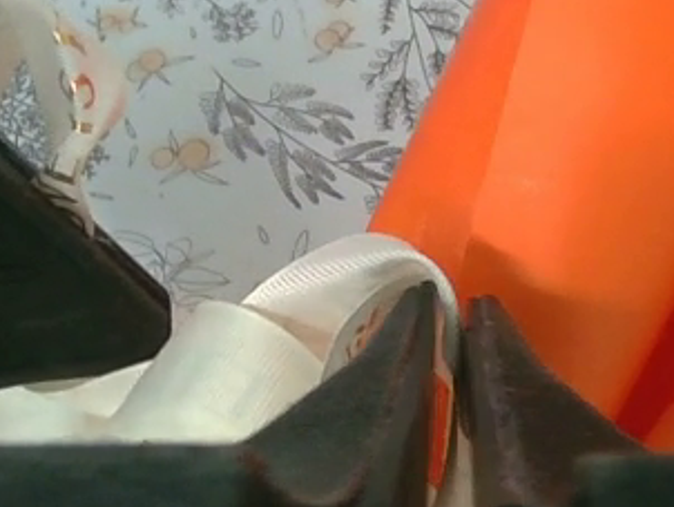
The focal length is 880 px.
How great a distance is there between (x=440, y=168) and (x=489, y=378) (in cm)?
7.1

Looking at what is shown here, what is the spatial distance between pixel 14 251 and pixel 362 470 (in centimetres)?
11.6

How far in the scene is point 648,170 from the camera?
138 mm

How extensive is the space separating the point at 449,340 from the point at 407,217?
4.1 cm

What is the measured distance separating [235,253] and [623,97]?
0.164 metres

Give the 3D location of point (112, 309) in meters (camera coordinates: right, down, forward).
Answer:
(-0.045, 0.011, 0.189)

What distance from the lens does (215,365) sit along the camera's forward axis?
0.510 ft

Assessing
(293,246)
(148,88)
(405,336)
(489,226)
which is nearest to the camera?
(405,336)

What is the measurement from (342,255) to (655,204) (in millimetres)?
53

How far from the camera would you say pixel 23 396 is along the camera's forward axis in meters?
0.209

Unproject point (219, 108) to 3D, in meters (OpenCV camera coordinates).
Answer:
(-0.039, -0.050, 0.306)

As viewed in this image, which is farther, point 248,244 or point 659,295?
point 248,244

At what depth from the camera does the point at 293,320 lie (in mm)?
153

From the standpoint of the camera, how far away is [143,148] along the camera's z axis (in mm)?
308

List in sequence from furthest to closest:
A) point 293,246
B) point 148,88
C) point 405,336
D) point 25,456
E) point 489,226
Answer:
point 148,88, point 293,246, point 489,226, point 405,336, point 25,456

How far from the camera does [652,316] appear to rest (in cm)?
14.9

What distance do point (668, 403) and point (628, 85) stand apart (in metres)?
0.068

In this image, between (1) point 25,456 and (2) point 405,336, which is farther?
(2) point 405,336

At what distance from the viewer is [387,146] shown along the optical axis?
0.280 m

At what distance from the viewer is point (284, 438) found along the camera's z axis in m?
0.088

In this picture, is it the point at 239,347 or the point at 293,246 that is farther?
the point at 293,246

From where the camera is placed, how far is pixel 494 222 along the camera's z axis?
0.144m

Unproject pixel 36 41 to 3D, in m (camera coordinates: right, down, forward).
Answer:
(-0.054, -0.039, 0.165)
